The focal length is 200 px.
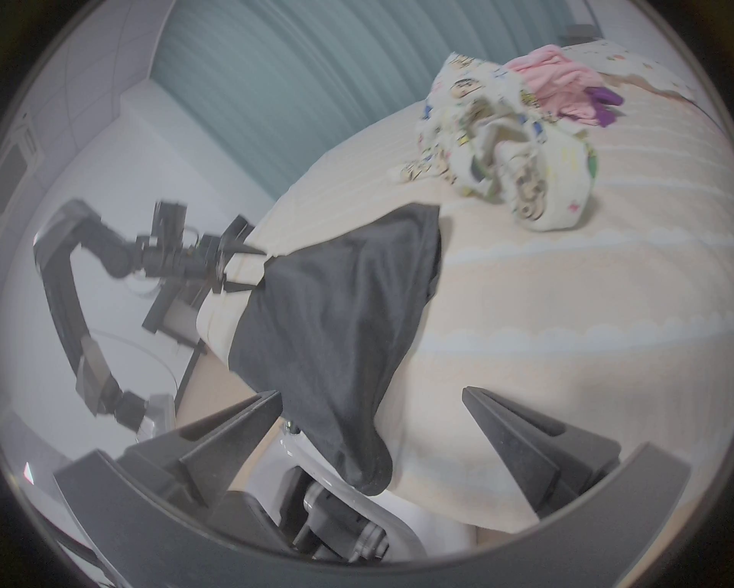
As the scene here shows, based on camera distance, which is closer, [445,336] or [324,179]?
[445,336]

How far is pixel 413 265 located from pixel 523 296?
0.088 metres

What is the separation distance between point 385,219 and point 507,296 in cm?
14.8

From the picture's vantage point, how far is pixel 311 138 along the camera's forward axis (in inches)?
59.89

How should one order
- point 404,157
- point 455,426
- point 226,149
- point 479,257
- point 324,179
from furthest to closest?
point 226,149 > point 324,179 > point 404,157 > point 479,257 > point 455,426

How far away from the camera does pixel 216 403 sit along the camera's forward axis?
1133mm

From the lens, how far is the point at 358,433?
0.109 m

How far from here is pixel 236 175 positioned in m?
1.921

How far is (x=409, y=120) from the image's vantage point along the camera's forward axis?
583 mm

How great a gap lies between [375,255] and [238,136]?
2615 millimetres

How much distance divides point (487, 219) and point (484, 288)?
0.077 metres

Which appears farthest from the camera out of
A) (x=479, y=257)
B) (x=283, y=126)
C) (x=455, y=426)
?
(x=283, y=126)

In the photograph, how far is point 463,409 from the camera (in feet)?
0.322

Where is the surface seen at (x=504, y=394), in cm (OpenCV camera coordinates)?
(7.7, 5.5, 8.9)

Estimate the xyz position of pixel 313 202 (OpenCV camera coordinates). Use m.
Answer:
(-0.152, -0.266, 0.530)

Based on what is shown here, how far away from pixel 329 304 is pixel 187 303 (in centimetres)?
238.7

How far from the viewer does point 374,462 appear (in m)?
0.098

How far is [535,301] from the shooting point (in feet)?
0.340

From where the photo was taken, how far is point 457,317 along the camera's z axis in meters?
0.131

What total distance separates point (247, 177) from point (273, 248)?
2.397 metres

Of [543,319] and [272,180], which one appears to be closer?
[543,319]

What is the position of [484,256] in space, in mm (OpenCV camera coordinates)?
(96, -31, 144)

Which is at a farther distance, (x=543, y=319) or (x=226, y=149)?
(x=226, y=149)
